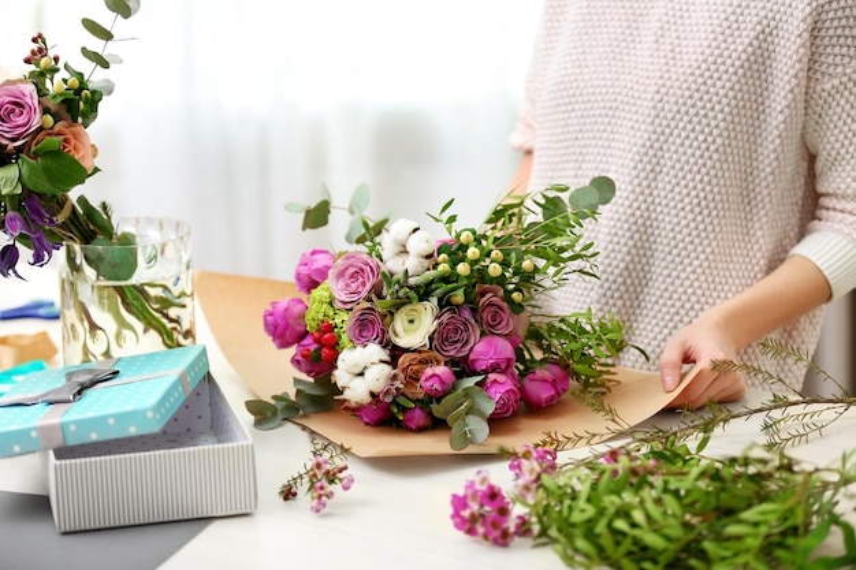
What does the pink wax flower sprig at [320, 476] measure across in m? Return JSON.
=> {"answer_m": 0.05}
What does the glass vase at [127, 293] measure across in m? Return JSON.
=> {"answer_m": 0.17}
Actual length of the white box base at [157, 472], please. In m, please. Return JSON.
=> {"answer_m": 0.20}
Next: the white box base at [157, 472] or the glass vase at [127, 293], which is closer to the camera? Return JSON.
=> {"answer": "white box base"}
